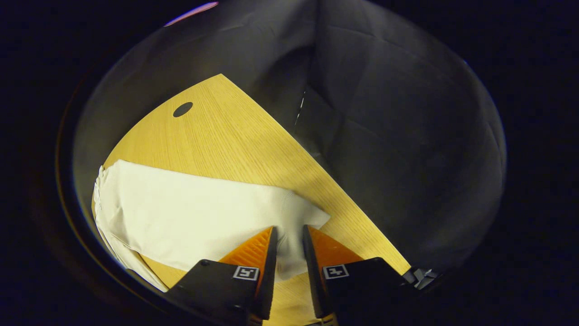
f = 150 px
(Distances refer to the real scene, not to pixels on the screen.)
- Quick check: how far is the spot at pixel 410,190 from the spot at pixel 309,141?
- 58.8 cm
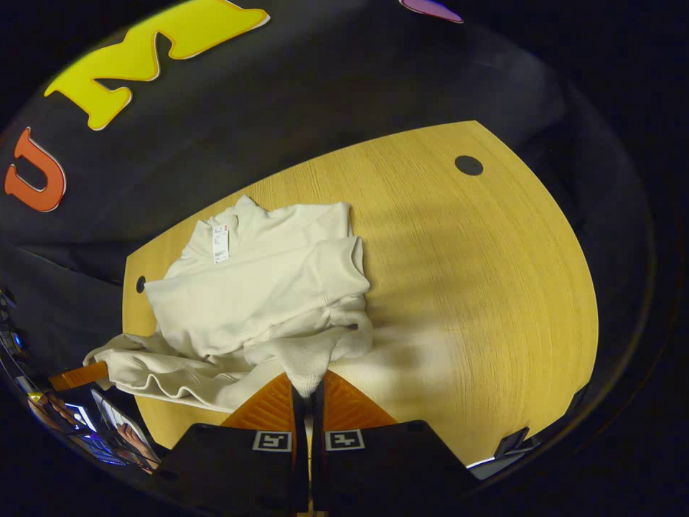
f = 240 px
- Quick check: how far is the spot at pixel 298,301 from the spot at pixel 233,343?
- 13.7 cm
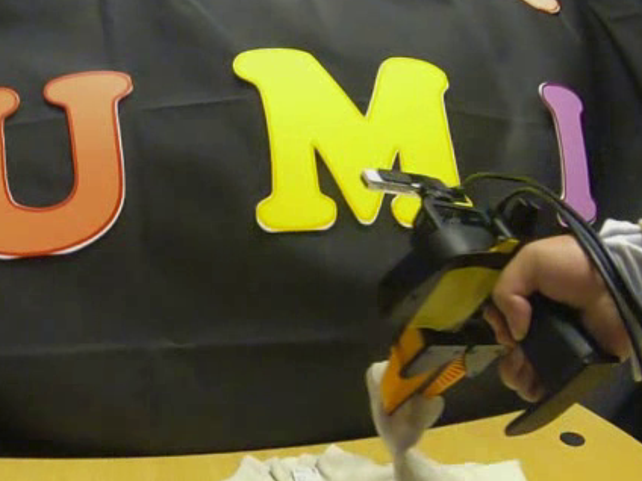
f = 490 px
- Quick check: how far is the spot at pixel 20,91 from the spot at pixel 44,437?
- 58.7 cm
